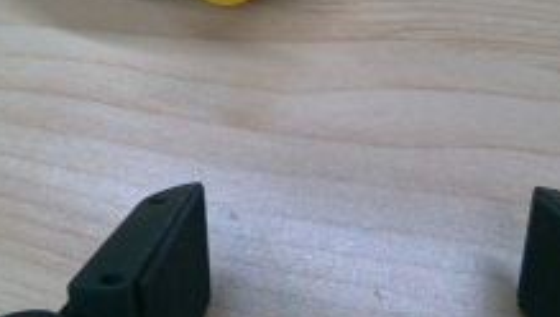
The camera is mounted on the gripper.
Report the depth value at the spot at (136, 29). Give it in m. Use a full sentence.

The photo places the spot at (136, 29) at a depth of 0.147 m.

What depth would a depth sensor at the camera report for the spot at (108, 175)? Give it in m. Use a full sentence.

Seen from the camera, the spot at (108, 175) lies at a depth of 0.123 m.

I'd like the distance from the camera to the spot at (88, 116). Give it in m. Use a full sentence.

The distance from the camera to the spot at (88, 116) comes out to 0.132 m.

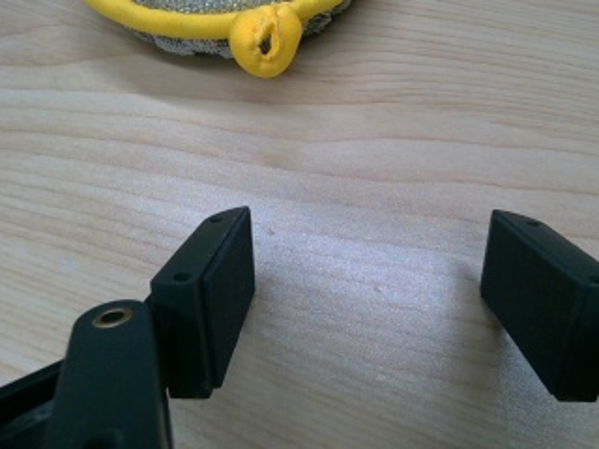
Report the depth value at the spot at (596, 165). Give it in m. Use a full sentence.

The photo places the spot at (596, 165) at a depth of 0.121 m.

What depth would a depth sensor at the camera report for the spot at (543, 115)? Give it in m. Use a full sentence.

Seen from the camera, the spot at (543, 115) lies at a depth of 0.132 m.

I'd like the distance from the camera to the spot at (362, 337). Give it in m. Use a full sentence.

The distance from the camera to the spot at (362, 337) comes out to 0.101 m.

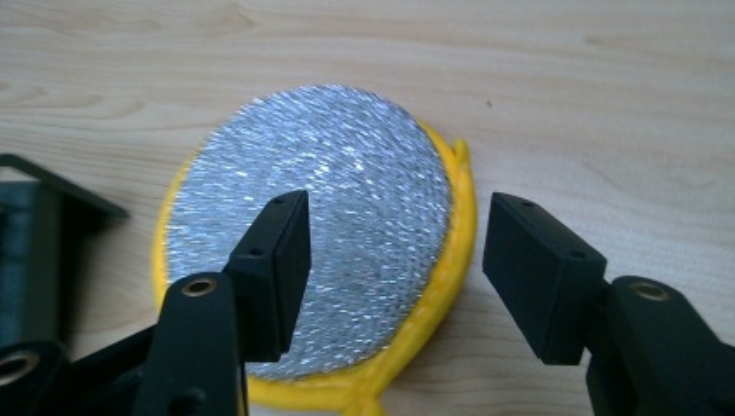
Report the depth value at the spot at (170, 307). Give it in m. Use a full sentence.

The photo places the spot at (170, 307) at a depth of 0.063 m.

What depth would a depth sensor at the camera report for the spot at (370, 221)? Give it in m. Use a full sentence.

Seen from the camera, the spot at (370, 221) lies at a depth of 0.122 m.

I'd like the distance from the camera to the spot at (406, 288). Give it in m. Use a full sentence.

The distance from the camera to the spot at (406, 288) comes out to 0.113 m.

